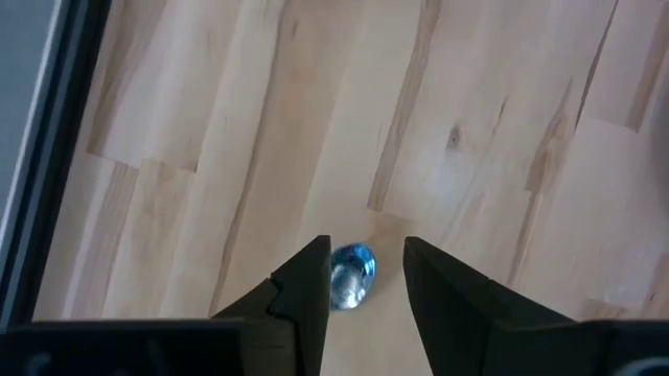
In camera coordinates, the spot at [179, 157] has a depth of 26.2 centimeters.
In camera coordinates, the spot at [189, 125] has a depth of 26.2 centimeters.
The z-distance from the camera to the spot at [625, 26] is 24.8 centimeters.
From the lens, the spot at [142, 214] is about 26.4 centimeters away.
Seen from the camera, the spot at [62, 80] lies at a depth of 25.4 centimeters.
The camera is separated from the spot at [483, 81] by 25.3 centimeters.
